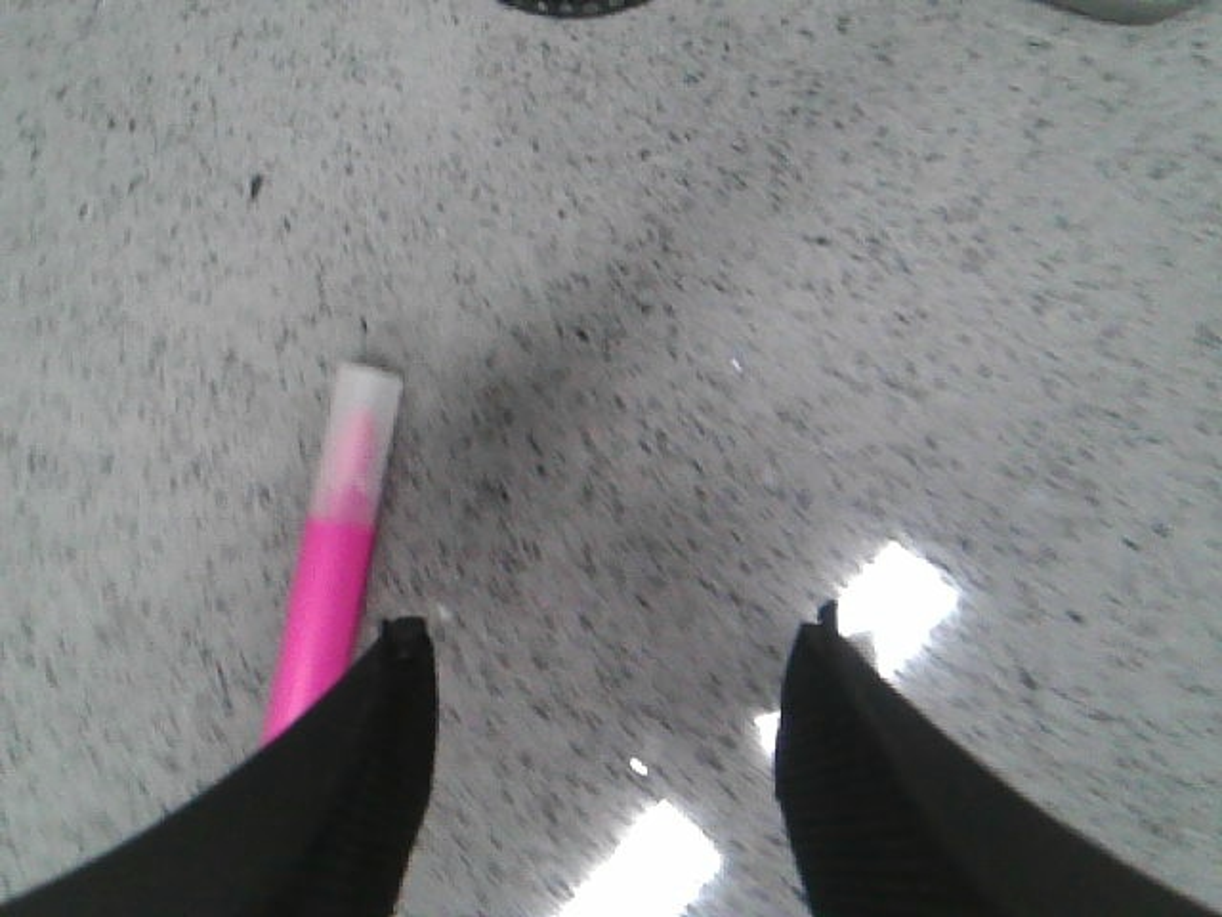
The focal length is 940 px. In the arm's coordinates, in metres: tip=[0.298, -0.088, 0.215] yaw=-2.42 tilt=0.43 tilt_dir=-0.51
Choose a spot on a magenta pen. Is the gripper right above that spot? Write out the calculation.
Magenta pen: at (335, 570)
Spot straight below the gripper: (662, 583)
Offset right in the image ≈ -0.073 m
Offset up in the image ≈ 0.002 m
Image right, in the arm's axes = (cos(yaw), sin(yaw)) = (cos(-2.42), sin(-2.42)) = (-0.751, -0.661)
Image up, in the arm's axes = (-sin(yaw), cos(yaw)) = (0.661, -0.751)
Move = offset right * image right + offset up * image up = -0.073 * (-0.751, -0.661) + 0.002 * (0.661, -0.751) = (0.056, 0.047) m
New position = tip + move = (0.298, -0.088) + (0.056, 0.047) = (0.354, -0.041) m
Distance to move = sqrt(0.056^2 + 0.047^2) = 0.073 m
Lined up (within 0.02 m)? 0.073 >= 0.02, so no
